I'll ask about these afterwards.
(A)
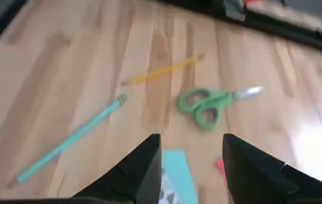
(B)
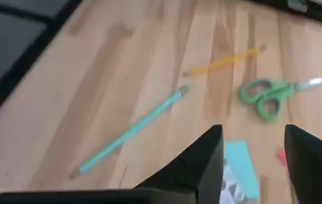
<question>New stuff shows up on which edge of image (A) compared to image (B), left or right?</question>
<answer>right</answer>
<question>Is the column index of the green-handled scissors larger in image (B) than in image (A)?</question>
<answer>yes</answer>
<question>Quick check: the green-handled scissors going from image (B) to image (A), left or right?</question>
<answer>left</answer>
